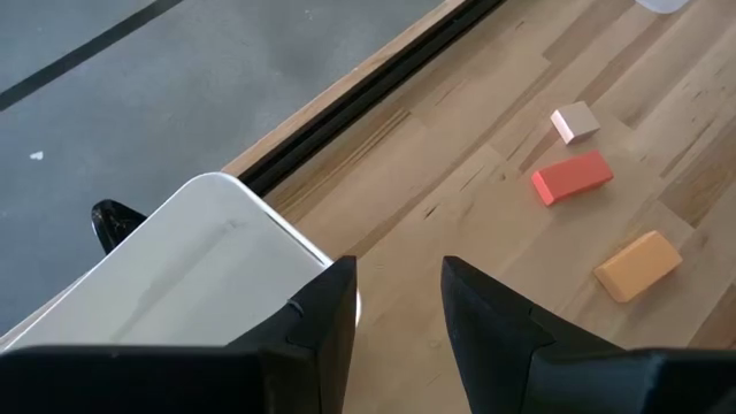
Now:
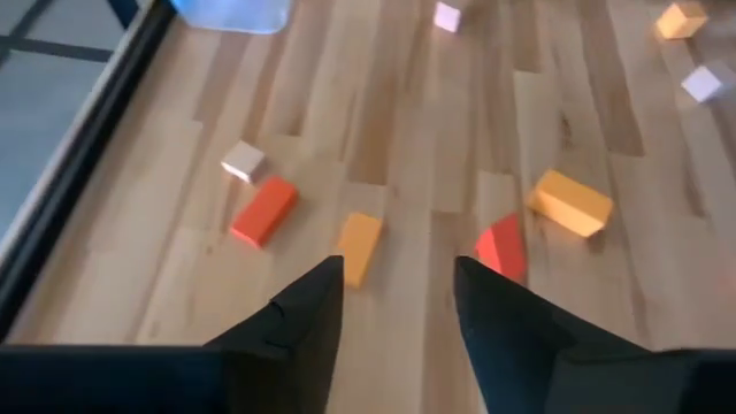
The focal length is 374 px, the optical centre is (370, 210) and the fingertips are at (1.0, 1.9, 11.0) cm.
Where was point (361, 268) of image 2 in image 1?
[641, 288]
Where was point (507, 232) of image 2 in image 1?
out of view
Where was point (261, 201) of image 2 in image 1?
[575, 167]
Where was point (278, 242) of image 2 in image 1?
[562, 210]
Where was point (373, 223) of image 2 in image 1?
[673, 255]
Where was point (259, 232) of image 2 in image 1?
[561, 192]
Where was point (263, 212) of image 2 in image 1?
[573, 177]
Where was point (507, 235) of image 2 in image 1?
out of view
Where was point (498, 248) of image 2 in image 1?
out of view
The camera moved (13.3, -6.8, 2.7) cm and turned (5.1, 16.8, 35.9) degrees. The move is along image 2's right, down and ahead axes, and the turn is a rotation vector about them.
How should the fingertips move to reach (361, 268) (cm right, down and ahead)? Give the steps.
In image 1: (641, 288)
Lens distortion: small
With the camera's turn undone = (641, 288) rotated by (-5.1, -16.8, -35.9) degrees = (510, 188)
Shift in x = 510 - 361 = 149 px
Pixels from centre = 510 - 370 = 140 px
Depth = (focal length * move right - pixels from centre * move ahead) / shift = (374 * 13.3 - 140 * 2.7) / 149 = (4974.2 - 378) / 149 = 4596.2 / 149 = 30.8 cm
Right of the camera = (x - centre x) * depth / focal length = (361 - 370) * 30.8 / 374 = -0.7 cm
Down from the camera = (y - centre y) * depth / focal length = (268 - 210) * 30.8 / 374 = 4.8 cm
Offset = (right, down, depth) - fingertips = (-0.7, 4.8, 30.8) - (1.0, 1.9, 11.0) = (-1.7, 2.9, 19.8) cm
If I closed now, would that point be between the fingertips? no
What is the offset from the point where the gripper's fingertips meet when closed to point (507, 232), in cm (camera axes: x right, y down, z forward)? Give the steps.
In image 1: out of view, so can't triangulate
Depth by eye ≈ 30.5 cm
Right of the camera = (x - centre x) * depth / focal length = (507 - 370) * 30.5 / 374 = 11.2 cm
Down from the camera = (y - centre y) * depth / focal length = (232 - 210) * 30.5 / 374 = 1.8 cm
Offset = (right, down, depth) - fingertips = (11.2, 1.8, 30.5) - (1.0, 1.9, 11.0) = (10.2, -0.1, 19.5) cm
If I closed now, would that point be between the fingertips? no
